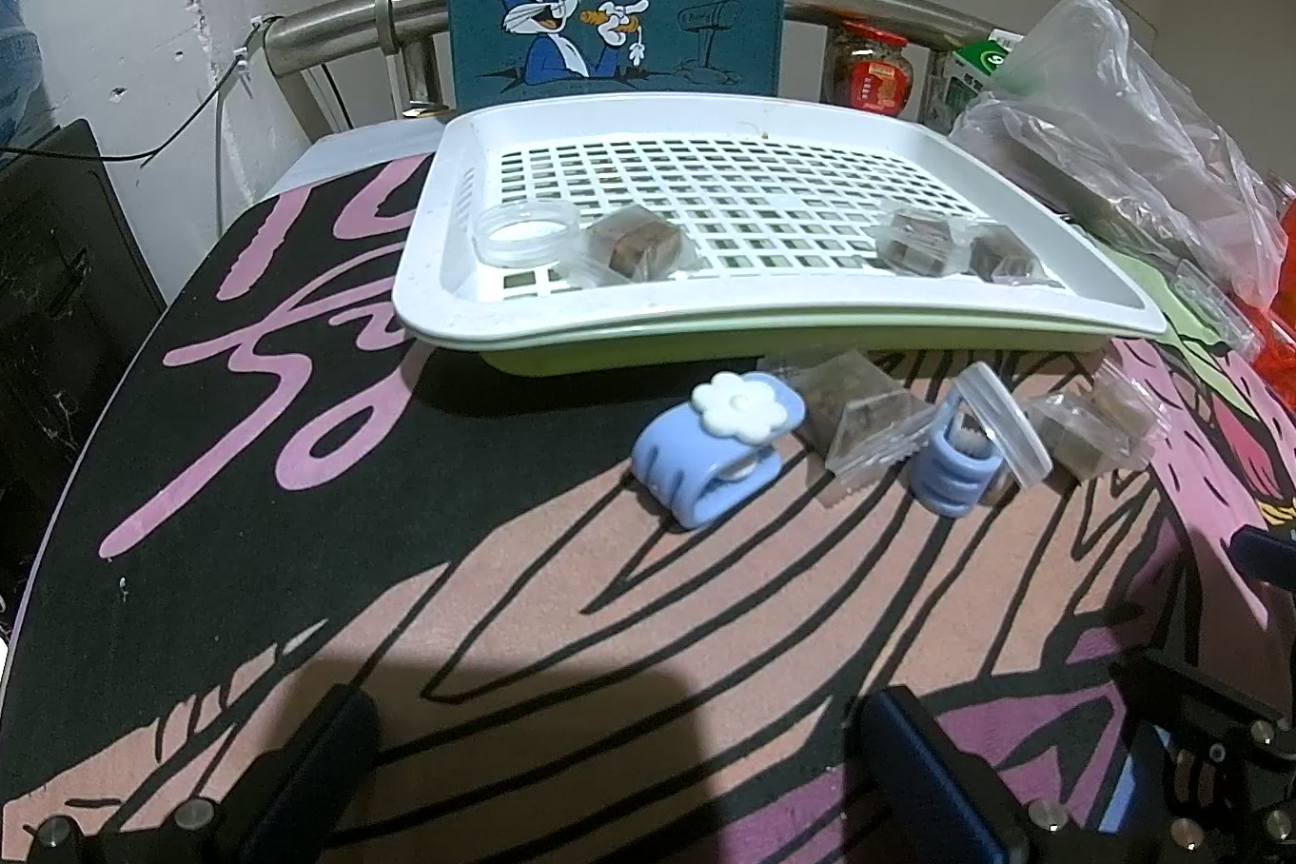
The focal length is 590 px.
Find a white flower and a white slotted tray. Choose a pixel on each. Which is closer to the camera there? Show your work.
White flower: pixel (740, 408), depth ≈ 13.1 cm
White slotted tray: pixel (777, 189), depth ≈ 24.9 cm
Compare the depths: 13.1 < 24.9
Answer: white flower
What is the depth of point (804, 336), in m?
0.156
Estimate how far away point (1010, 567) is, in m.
0.133
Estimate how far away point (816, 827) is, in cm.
9.8
